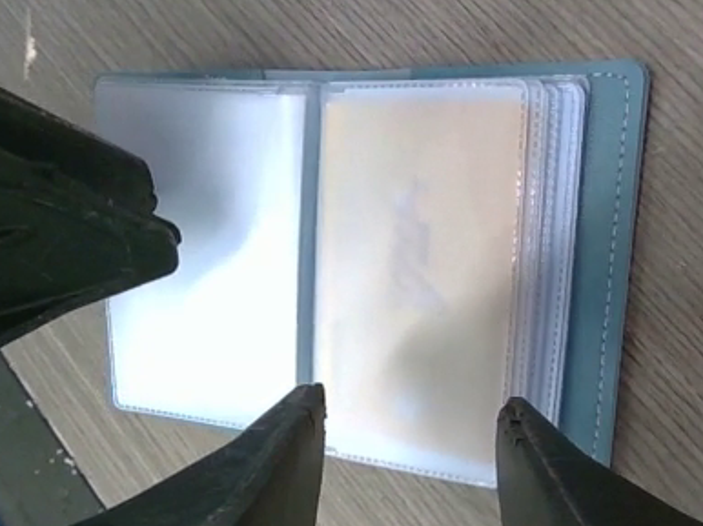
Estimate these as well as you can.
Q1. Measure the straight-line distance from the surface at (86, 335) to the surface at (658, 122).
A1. 0.201 m.

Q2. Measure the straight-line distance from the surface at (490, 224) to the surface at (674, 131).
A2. 0.044 m.

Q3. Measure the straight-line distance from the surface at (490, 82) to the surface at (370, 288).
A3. 0.057 m.

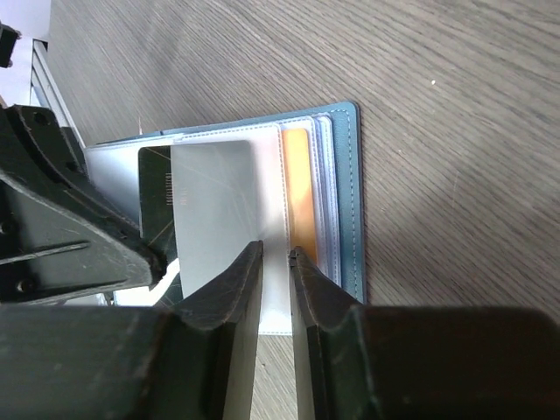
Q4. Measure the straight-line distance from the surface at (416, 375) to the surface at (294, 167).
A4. 0.120 m.

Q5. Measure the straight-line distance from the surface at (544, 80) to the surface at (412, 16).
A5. 0.049 m.

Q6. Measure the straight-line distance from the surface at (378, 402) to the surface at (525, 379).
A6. 0.014 m.

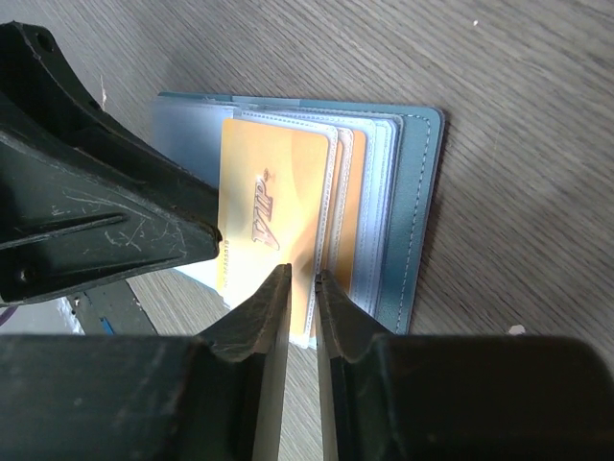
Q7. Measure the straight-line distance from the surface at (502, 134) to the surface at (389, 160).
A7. 0.034 m.

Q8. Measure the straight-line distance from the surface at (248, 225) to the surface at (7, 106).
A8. 0.094 m.

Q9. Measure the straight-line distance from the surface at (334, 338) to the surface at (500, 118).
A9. 0.083 m.

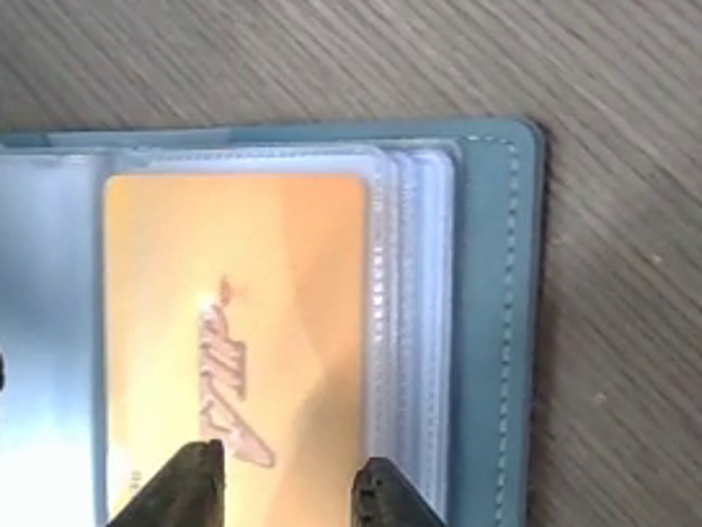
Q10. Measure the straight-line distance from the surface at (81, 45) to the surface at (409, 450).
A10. 0.106 m.

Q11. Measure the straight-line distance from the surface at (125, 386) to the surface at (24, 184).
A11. 0.045 m.

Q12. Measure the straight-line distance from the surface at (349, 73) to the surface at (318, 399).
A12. 0.056 m.

